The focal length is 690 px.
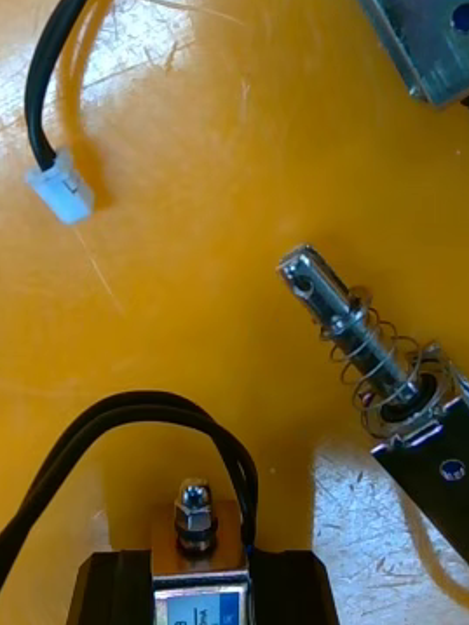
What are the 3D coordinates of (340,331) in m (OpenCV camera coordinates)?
(0.013, 0.002, 0.085)

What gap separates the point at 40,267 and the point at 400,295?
1.93 inches

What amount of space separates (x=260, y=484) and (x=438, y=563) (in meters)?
0.030

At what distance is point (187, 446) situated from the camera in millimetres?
104

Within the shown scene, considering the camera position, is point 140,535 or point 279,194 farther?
point 140,535

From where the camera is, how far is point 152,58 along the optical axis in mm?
82

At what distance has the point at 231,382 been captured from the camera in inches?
3.90

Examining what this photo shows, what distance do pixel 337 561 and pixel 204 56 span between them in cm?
7.8

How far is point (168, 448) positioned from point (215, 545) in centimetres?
1.5

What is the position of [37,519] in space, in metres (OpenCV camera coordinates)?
(-0.031, 0.032, 0.109)

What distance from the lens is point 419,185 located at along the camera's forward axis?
0.283 feet

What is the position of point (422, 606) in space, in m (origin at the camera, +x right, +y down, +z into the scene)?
(0.029, 0.046, 0.113)

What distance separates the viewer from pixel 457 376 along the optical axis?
0.091 meters

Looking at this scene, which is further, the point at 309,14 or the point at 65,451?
the point at 65,451

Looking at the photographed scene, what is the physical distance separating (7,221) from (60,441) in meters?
0.035

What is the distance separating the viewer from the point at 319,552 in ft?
0.362

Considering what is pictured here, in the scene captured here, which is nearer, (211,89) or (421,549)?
(211,89)

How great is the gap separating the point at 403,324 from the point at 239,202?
28 millimetres

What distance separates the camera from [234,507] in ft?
0.347

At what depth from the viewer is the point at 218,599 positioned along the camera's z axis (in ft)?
0.313

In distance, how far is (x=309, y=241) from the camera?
3.55 inches
